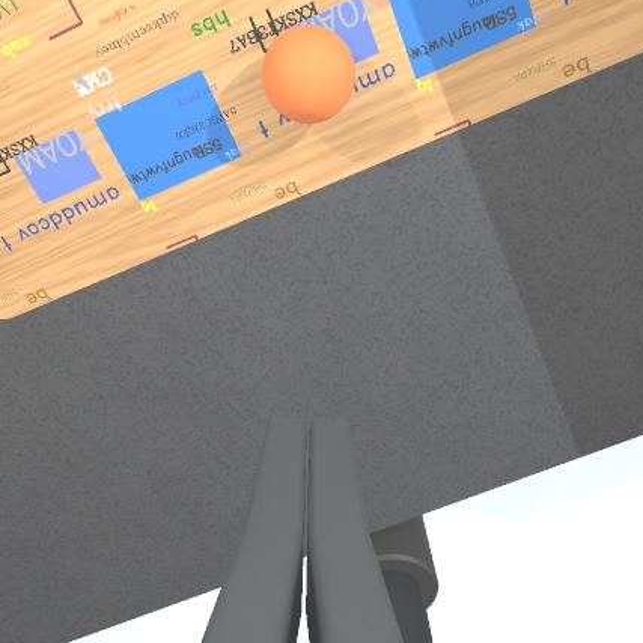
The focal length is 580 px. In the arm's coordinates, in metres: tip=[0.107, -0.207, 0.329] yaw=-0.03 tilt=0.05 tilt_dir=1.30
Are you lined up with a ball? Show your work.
Ball: at (307, 74)
Going straight down, the gripper lands at: (309, 161)
Offset right in the picture ≈ -0.002 m
Offset up in the picture ≈ 0.060 m
Picture right, in the arm's axes = (cos(yaw), sin(yaw)) = (cos(-0.03), sin(-0.03)) = (1.000, -0.030)
Picture up, in the arm's axes = (-sin(yaw), cos(yaw)) = (0.030, 1.000)
Move = offset right · picture right + offset up · picture up = -0.002 · (1.000, -0.030) + 0.060 · (0.030, 1.000) = (0.000, 0.060) m
Goal = tip + move = (0.107, -0.207) + (0.000, 0.060) = (0.107, -0.147) m
Length of the move = √(0.000² + 0.060²) = 0.060 m
Lined up (within 0.02 m)? 0.060 ≥ 0.02, so no
